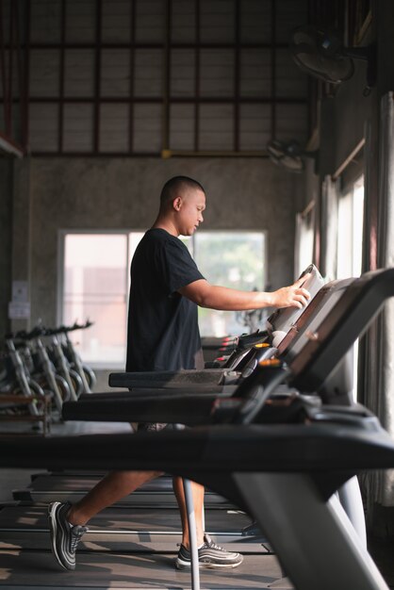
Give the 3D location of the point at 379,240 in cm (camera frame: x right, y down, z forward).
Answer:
(96, -29, 450)

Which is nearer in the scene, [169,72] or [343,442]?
[343,442]

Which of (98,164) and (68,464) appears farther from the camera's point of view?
(98,164)

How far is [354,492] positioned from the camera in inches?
88.2

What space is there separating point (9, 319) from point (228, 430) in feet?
35.4

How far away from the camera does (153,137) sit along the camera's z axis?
11797 mm

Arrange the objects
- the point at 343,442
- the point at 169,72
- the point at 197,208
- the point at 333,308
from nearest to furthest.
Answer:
the point at 343,442 → the point at 333,308 → the point at 197,208 → the point at 169,72

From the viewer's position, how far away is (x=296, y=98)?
11.7 meters

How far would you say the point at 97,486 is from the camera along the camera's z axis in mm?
2867

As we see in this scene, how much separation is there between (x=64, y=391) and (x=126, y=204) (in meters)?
3.64

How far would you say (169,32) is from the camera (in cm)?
1178

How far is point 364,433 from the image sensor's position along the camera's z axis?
125cm

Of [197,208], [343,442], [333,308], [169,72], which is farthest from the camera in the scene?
[169,72]

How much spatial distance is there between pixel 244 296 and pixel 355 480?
25.1 inches

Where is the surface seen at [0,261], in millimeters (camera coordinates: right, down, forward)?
(-2735, -466, 11844)

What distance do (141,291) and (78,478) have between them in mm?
2494

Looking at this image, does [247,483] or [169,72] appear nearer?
[247,483]

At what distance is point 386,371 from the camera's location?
4.26 meters

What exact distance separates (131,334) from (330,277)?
476cm

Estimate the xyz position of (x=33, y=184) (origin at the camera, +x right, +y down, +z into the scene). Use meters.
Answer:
(-2.28, -1.55, 11.88)

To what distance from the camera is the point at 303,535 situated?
1324 mm

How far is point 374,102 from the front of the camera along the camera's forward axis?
17.4ft

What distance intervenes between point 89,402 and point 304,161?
9433 mm
